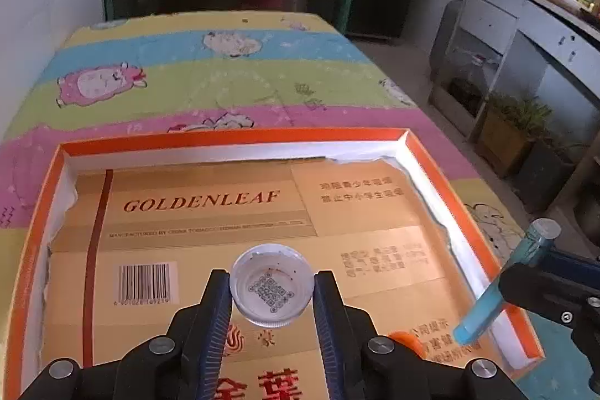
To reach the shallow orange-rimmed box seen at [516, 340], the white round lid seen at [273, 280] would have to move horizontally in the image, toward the right.
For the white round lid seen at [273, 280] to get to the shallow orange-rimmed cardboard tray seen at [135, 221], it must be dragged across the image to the left.
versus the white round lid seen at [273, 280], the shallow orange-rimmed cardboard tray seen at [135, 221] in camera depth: farther
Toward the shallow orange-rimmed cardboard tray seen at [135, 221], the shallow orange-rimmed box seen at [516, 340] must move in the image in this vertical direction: up.
